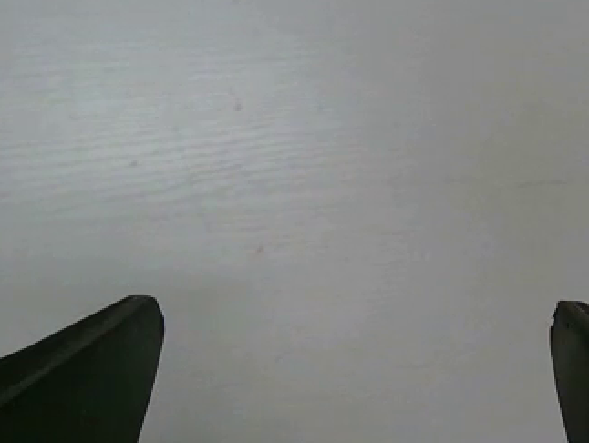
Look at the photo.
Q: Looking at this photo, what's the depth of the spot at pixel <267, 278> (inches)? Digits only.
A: 14.3
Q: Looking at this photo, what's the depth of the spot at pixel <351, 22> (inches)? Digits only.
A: 15.1
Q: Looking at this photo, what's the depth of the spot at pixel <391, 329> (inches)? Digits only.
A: 14.8
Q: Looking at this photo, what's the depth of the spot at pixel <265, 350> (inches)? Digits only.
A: 14.2
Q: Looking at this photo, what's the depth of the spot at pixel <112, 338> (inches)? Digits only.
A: 5.1
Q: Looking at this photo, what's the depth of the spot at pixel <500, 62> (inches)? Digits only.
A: 15.9
